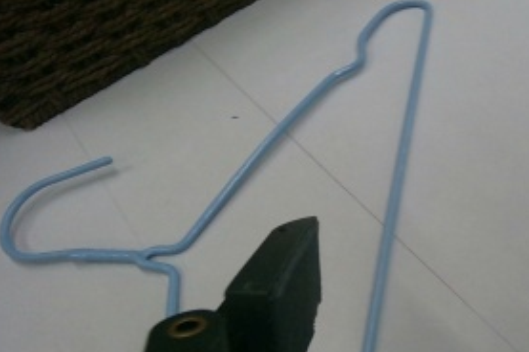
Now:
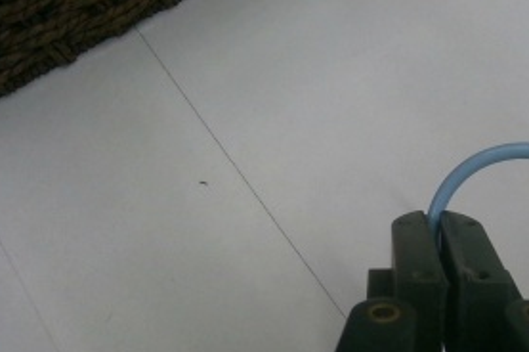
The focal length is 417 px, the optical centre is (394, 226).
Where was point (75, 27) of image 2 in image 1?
[151, 37]
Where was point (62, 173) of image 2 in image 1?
[137, 125]
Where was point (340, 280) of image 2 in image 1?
[336, 162]
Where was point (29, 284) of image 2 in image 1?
[111, 191]
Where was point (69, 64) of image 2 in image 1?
[146, 65]
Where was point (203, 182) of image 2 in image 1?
[234, 117]
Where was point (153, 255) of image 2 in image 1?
[198, 164]
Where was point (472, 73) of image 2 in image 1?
[431, 29]
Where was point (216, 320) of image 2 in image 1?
[243, 197]
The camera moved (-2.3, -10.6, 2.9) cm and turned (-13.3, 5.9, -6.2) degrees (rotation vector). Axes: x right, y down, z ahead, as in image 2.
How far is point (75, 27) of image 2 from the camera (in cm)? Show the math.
Same point in image 1: (151, 37)
Lens distortion: small
Corrected for the turn = (151, 37) rotated by (13.3, -5.9, 6.2) degrees = (75, -154)
Parallax in y = -154 - 27 = -181 px
Pixels from centre = -154 - 226 = -380 px
Depth = (focal length * move down - pixels from centre * move ahead) / parallax = (417 * (-10.6) - (-380) * 2.9) / (-181) = (-4420.2 - (-1102)) / (-181) = -3318.2 / (-181) = 18.3 cm
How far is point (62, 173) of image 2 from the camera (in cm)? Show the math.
Same point in image 1: (137, 125)
Lens distortion: small
Corrected for the turn = (137, 125) rotated by (13.3, -5.9, 6.2) degrees = (63, -35)
Parallax in y = -35 - 173 = -208 px
Pixels from centre = -35 - 226 = -261 px
Depth = (focal length * move down - pixels from centre * move ahead) / parallax = (417 * (-10.6) - (-261) * 2.9) / (-208) = (-4420.2 - (-756.9)) / (-208) = -3663.3 / (-208) = 17.6 cm
